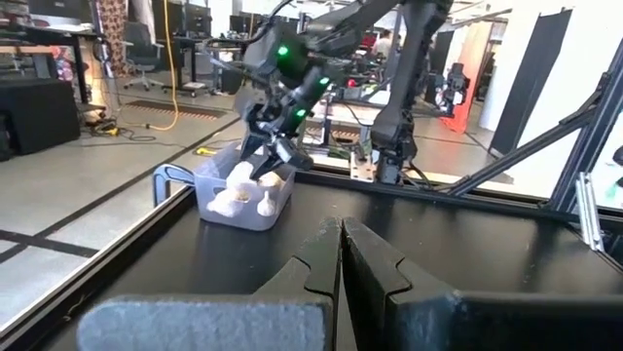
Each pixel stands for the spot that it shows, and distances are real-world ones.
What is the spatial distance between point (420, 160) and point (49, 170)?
3.357 m

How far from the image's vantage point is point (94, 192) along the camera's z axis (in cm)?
224.0

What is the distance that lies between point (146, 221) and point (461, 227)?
52.5cm

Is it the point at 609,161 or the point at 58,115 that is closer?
the point at 609,161

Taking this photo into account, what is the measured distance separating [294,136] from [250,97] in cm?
9.7

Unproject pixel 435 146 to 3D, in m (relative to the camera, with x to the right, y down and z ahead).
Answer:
(1.511, -0.388, 3.896)

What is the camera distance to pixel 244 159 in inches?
21.96

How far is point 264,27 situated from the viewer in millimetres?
414

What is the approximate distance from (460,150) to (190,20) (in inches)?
164.17

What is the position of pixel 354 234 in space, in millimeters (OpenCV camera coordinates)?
(12, 16, 88)

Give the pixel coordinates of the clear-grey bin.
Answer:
(248, 216)

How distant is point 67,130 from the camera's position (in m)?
3.033

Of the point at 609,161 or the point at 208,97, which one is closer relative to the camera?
the point at 609,161

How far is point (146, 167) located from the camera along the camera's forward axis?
271.9 cm

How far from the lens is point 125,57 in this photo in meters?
4.295

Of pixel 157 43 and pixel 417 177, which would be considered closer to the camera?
pixel 417 177

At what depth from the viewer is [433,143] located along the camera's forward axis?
4031 millimetres

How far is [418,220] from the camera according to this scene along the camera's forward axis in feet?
1.895
